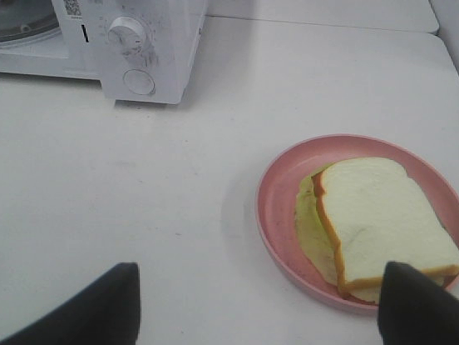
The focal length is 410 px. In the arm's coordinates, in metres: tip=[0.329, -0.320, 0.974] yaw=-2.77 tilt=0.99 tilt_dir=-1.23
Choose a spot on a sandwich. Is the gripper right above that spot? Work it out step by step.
Sandwich: pixel (375, 229)
Spot straight below the gripper: below the picture
Error right in the picture: about 0.117 m
Error up in the picture: about 0.137 m
Picture right, in the arm's axes = (cos(yaw), sin(yaw)) = (cos(-2.77), sin(-2.77)) = (-0.932, -0.363)
Picture up, in the arm's axes = (-sin(yaw), cos(yaw)) = (0.363, -0.932)
Move = error right * picture right + error up * picture up = 0.117 * (-0.932, -0.363) + 0.137 * (0.363, -0.932) = (-0.059, -0.170) m
Goal = tip + move = (0.329, -0.320) + (-0.059, -0.170) = (0.270, -0.490) m
Distance to move = sqrt((-0.059)^2 + (-0.170)^2) = 0.180 m
Lined up (within 0.02 m)? 0.180 >= 0.02, so no
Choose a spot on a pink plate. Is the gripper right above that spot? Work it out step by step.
Pink plate: pixel (278, 172)
Spot straight below the gripper: below the picture
Error right in the picture: about 0.038 m
Error up in the picture: about 0.230 m
Picture right, in the arm's axes = (cos(yaw), sin(yaw)) = (cos(-2.77), sin(-2.77)) = (-0.932, -0.363)
Picture up, in the arm's axes = (-sin(yaw), cos(yaw)) = (0.363, -0.932)
Move = error right * picture right + error up * picture up = 0.038 * (-0.932, -0.363) + 0.230 * (0.363, -0.932) = (0.048, -0.228) m
Goal = tip + move = (0.329, -0.320) + (0.048, -0.228) = (0.377, -0.548) m
Distance to move = sqrt(0.048^2 + (-0.228)^2) = 0.233 m
Lined up (within 0.02 m)? 0.233 >= 0.02, so no
